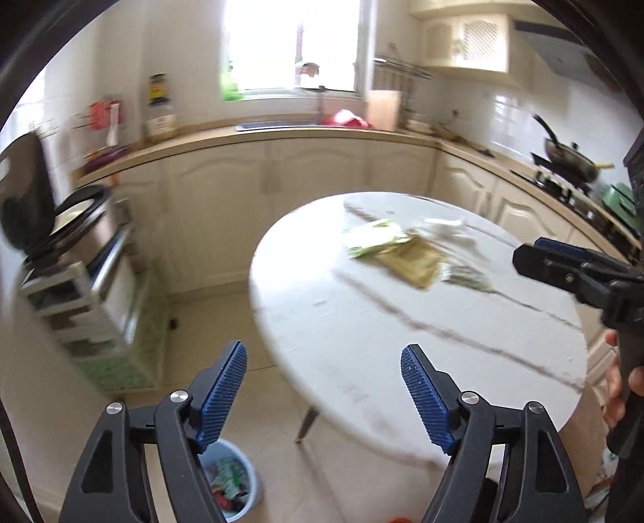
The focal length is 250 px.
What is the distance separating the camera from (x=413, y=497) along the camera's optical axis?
0.640m

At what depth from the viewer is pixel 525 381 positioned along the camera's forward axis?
0.236 metres

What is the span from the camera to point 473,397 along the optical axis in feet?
0.240

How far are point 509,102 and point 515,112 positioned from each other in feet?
0.290

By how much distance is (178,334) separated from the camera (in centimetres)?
113.1

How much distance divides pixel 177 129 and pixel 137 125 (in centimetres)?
27.8

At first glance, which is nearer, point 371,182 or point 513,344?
point 513,344

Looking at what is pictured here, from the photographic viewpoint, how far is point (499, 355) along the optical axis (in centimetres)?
27.1

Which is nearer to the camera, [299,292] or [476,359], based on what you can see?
[476,359]

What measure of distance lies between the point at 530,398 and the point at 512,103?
72.35 inches

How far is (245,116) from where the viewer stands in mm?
1235

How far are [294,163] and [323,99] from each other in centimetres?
71.9

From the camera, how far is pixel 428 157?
1201 millimetres

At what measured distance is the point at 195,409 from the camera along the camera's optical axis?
0.226 feet

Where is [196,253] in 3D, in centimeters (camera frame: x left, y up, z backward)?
(61.7, 14.2, -110.2)

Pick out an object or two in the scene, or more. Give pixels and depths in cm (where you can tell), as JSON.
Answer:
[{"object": "green-and-white wrapper", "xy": [376, 237], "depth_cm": 43.8}, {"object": "light blue bin", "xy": [238, 487], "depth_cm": 60.2}, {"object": "counter", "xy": [306, 133], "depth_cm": 94.0}, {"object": "round white marble table", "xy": [362, 322], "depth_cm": 30.9}, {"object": "tan flat packet", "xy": [415, 262], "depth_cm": 40.8}, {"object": "stove", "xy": [562, 171]}]

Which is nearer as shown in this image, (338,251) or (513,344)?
(513,344)

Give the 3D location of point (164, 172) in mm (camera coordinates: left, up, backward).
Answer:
(656, 445, -815)
